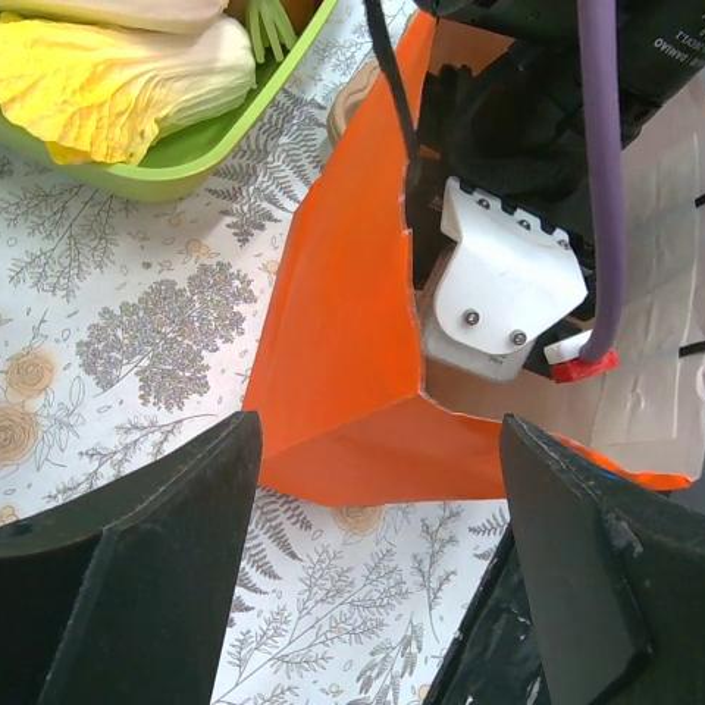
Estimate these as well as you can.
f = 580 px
Sideways move to line up with the tray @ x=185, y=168, please. (Unit: mm) Format: JSON Use signs: + is right.
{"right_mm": -125}
